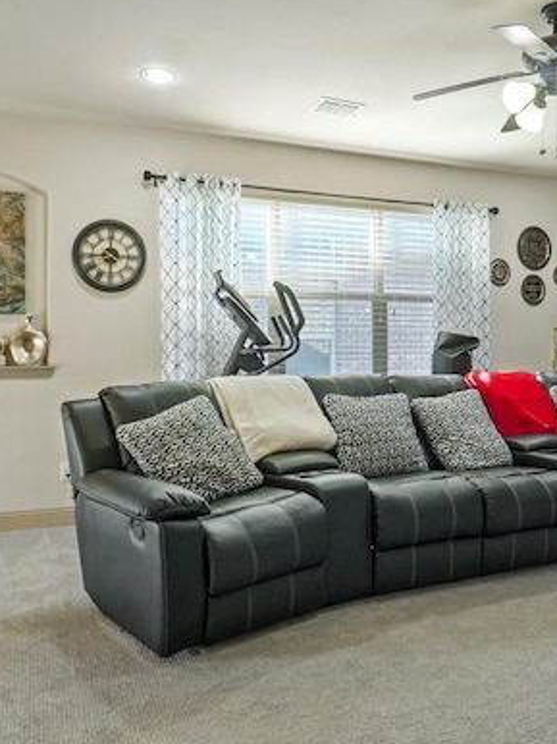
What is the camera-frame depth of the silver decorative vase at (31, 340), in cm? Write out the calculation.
Edge pixels: (29, 315), (29, 366)
Physical size across the view ~ 31.3 cm
Size in pixels = 366 - 315 = 51 px
Focal length ~ 670 px
Distance from the camera = focal length * physical size / size in pixels = 670 * 31.3 / 51 = 411.2 cm
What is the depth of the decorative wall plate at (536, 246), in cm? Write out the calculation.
Edge pixels: (534, 226), (534, 271)
Physical size across the view ~ 38.8 cm
Size in pixels = 271 - 226 = 45 px
Distance from the camera = focal length * physical size / size in pixels = 670 * 38.8 / 45 = 577.7 cm
